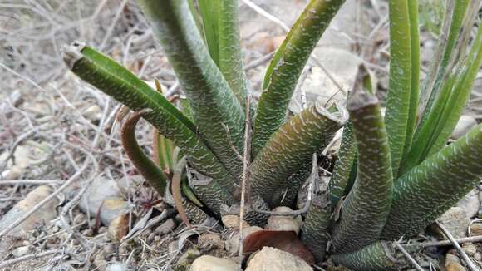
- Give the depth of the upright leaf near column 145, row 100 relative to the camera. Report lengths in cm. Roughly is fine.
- 43 centimeters
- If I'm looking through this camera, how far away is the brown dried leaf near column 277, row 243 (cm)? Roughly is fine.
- 49 centimeters
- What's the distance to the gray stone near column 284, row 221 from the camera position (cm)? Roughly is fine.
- 50 centimeters
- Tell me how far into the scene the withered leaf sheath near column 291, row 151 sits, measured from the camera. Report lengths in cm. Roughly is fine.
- 46 centimeters
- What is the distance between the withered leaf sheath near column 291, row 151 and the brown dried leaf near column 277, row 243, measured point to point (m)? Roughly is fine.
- 0.08 meters
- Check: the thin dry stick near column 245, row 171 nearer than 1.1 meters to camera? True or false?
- true
